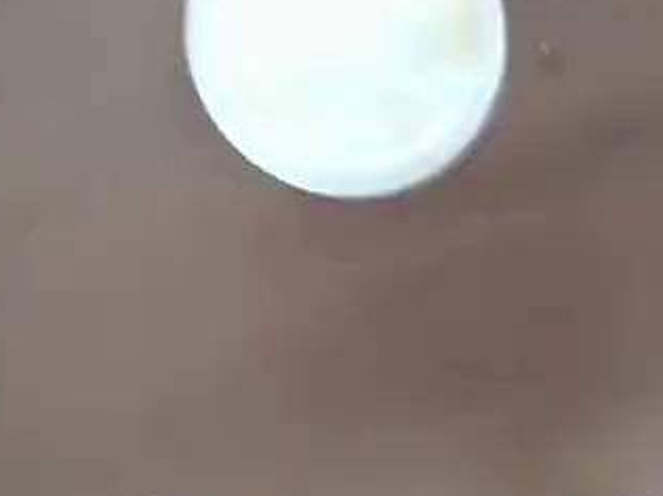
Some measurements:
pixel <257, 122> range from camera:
51 cm
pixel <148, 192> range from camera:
55 cm
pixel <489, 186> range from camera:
52 cm
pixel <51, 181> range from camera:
55 cm
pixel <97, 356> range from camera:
60 cm
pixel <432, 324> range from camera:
57 cm
